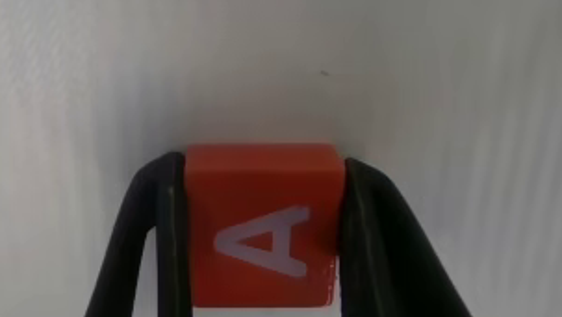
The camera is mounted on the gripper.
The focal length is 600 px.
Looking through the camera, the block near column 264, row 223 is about 4.4 in away.
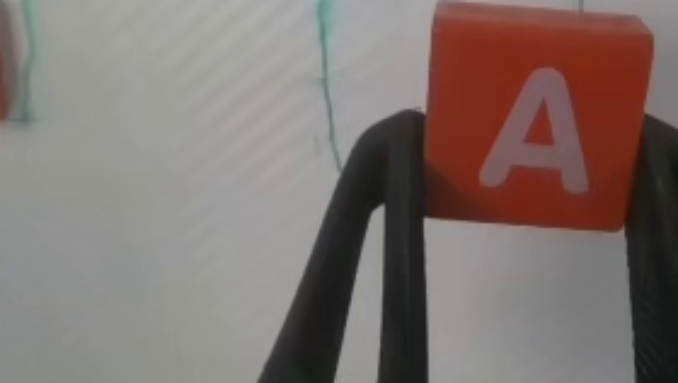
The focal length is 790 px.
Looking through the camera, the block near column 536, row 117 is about 4.1 in away.
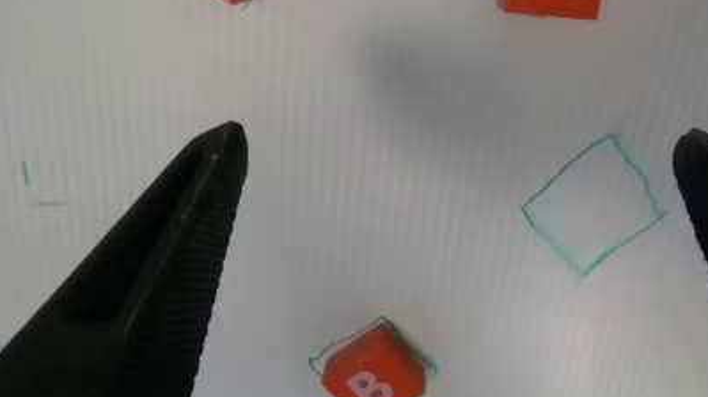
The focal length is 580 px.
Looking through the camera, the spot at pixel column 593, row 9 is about 6.4 in away.
